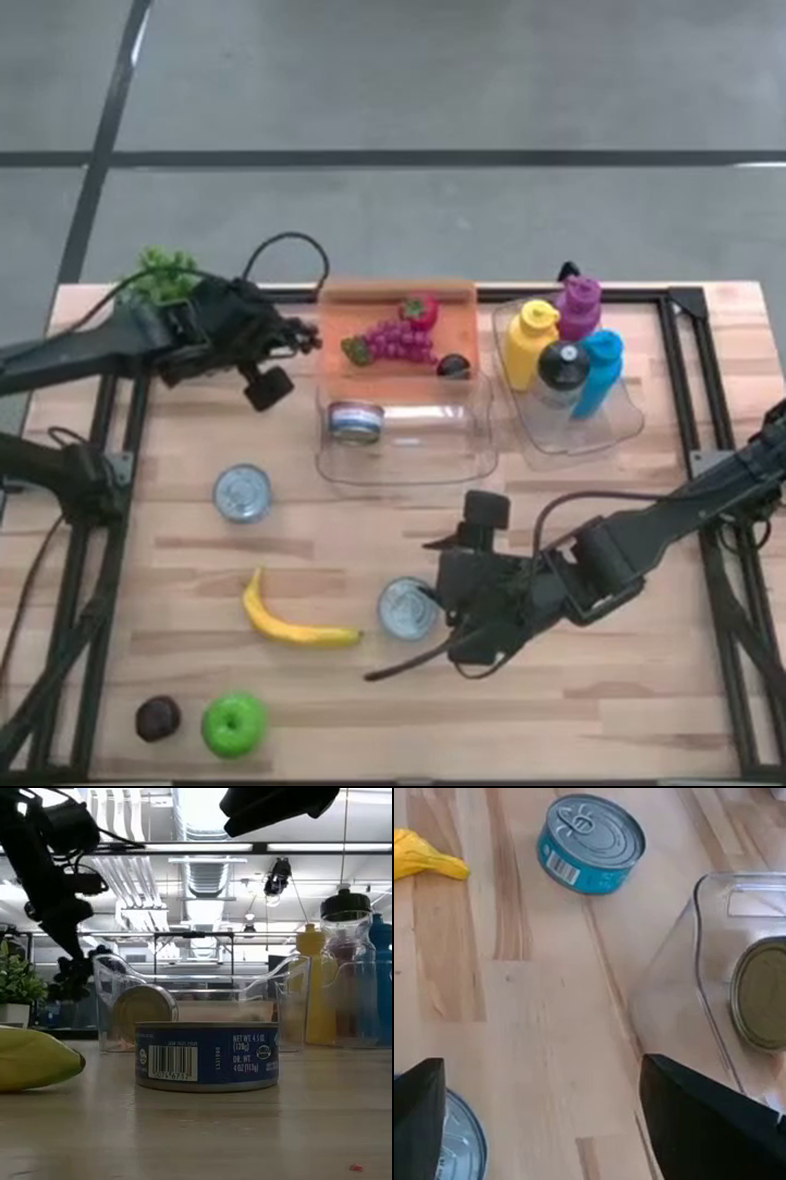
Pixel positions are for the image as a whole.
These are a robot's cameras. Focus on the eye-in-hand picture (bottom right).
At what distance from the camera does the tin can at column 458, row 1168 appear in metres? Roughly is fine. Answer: About 0.22 metres
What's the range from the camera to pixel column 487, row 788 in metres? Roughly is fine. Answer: About 0.43 metres
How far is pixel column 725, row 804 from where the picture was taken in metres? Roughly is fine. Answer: About 0.56 metres
